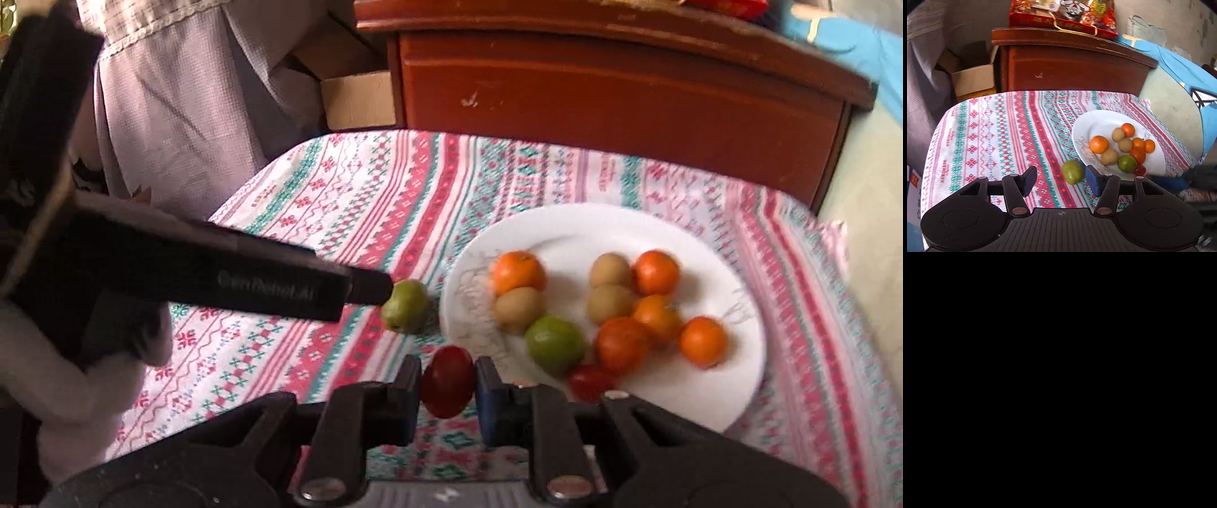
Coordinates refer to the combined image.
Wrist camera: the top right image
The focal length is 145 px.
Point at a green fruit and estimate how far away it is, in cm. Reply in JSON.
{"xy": [1072, 172], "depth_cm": 19.1}
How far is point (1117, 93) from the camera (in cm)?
39.9
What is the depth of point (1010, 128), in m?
0.255
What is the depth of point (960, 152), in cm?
19.4
